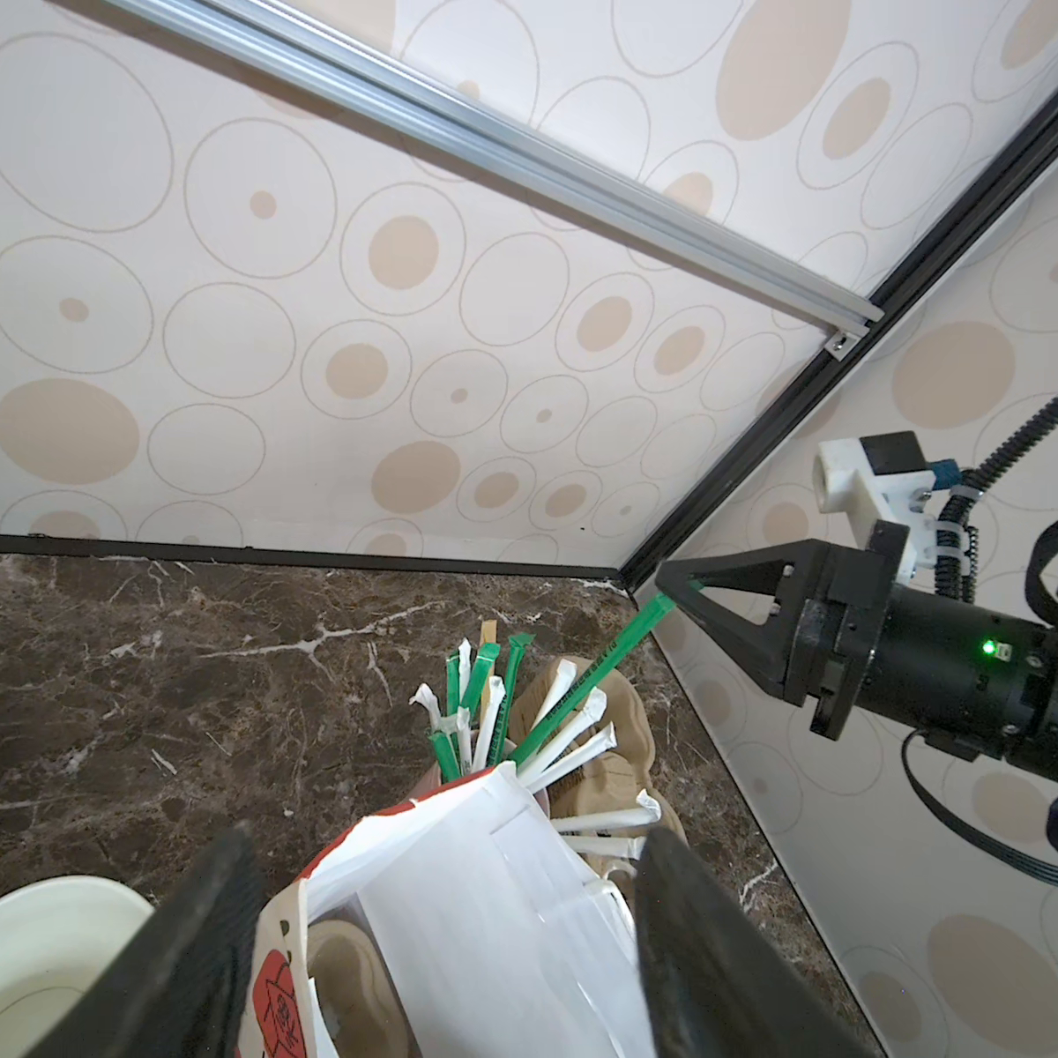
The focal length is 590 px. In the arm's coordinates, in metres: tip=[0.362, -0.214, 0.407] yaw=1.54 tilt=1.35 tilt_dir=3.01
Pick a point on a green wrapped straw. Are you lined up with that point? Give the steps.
Green wrapped straw: pixel (592, 678)
Where the gripper would land, going straight down: below the picture
Gap right in the picture ≈ 0.199 m
Gap up in the picture ≈ 0.213 m
Picture right, in the arm's axes = (cos(yaw), sin(yaw)) = (cos(1.54), sin(1.54)) = (0.031, 1.000)
Picture up, in the arm's axes = (-sin(yaw), cos(yaw)) = (-1.000, 0.031)
Move = gap right · picture right + gap up · picture up = 0.199 · (0.031, 1.000) + 0.213 · (-1.000, 0.031) = (-0.207, 0.206) m
New position = tip + move = (0.362, -0.214) + (-0.207, 0.206) = (0.155, -0.008) m
Distance to move = √((-0.207)² + 0.206²) = 0.292 m
Lined up (within 0.02 m)? 0.292 ≥ 0.02, so no
